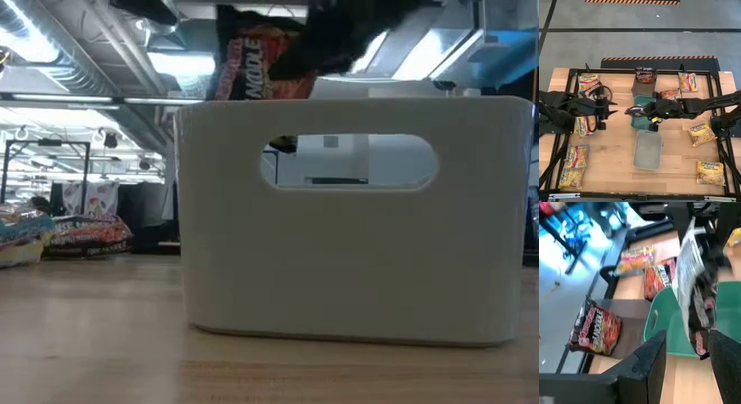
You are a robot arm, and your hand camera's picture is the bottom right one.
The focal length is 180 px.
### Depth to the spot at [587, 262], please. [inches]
About 113.7 inches.

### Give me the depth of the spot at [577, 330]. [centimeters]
It's roughly 43.4 centimeters from the lens.

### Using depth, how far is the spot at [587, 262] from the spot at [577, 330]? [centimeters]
Estimated: 262.2 centimeters.

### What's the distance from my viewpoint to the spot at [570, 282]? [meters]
Depth: 2.784 meters.

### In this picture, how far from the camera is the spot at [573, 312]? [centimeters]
Roughly 229.5 centimeters.

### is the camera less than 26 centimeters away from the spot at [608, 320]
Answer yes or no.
No.

